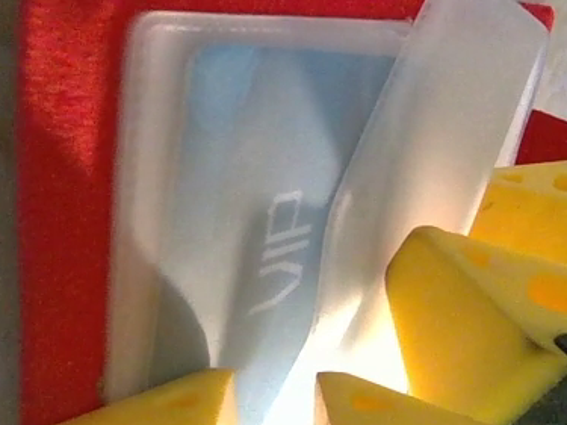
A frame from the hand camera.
the surface at (226, 136) distance from the blue card located at (250, 164):
7mm
the blue card located at (250, 164) depth (from camera):
88mm
distance camera to the surface at (226, 136):
82mm
measured depth of the surface at (564, 21):
185mm
distant one of the surface at (65, 61), the surface at (362, 265):
the surface at (362, 265)
viewer distance to the surface at (330, 5):
89mm
dist the surface at (330, 5) to the surface at (484, 392):
63mm
the surface at (330, 138) distance from viewpoint:
101mm
